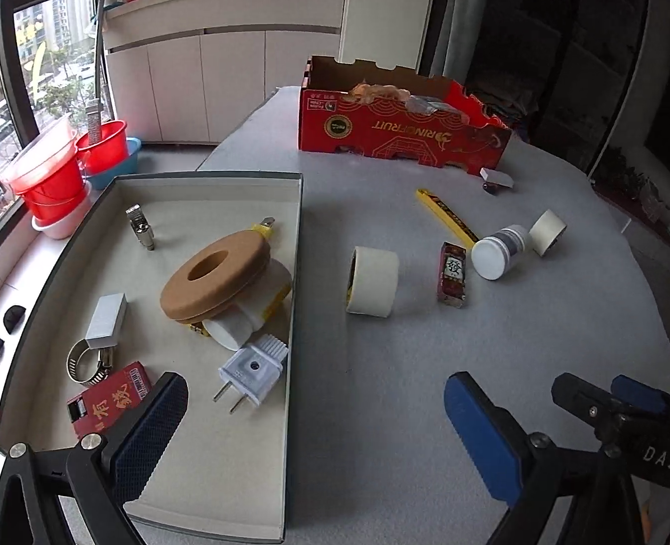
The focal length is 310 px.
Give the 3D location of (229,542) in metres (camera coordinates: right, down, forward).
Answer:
(-0.058, 0.154, 0.117)

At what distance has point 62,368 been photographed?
15.5 cm

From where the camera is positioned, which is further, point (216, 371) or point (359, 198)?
point (359, 198)

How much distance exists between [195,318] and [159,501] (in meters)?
0.119

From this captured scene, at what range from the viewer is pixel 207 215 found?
277 mm

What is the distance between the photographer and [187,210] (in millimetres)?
278

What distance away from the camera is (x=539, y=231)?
292 millimetres

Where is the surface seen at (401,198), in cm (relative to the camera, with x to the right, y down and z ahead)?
(7.7, -8.5, 34.0)

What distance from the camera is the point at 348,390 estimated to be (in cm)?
19.2

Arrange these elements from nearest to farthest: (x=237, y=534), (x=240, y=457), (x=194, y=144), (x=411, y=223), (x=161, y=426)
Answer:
(x=161, y=426) → (x=237, y=534) → (x=240, y=457) → (x=411, y=223) → (x=194, y=144)

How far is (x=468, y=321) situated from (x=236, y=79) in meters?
1.271

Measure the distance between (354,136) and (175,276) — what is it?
0.283 meters

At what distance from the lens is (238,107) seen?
1151 millimetres

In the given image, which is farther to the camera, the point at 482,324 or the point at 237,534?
the point at 482,324

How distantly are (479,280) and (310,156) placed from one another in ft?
0.826

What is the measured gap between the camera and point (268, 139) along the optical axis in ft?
1.307

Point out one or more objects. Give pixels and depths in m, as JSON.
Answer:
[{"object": "hose clamp", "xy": [86, 361], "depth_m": 0.164}, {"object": "red cardboard box", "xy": [398, 127], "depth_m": 0.356}, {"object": "silver block", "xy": [107, 315], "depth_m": 0.173}, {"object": "shallow dark-rimmed tray", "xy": [296, 267], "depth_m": 0.214}, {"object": "red pack", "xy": [452, 274], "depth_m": 0.257}, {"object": "tape roll", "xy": [372, 281], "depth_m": 0.201}]

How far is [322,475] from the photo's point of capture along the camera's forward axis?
15.4 cm
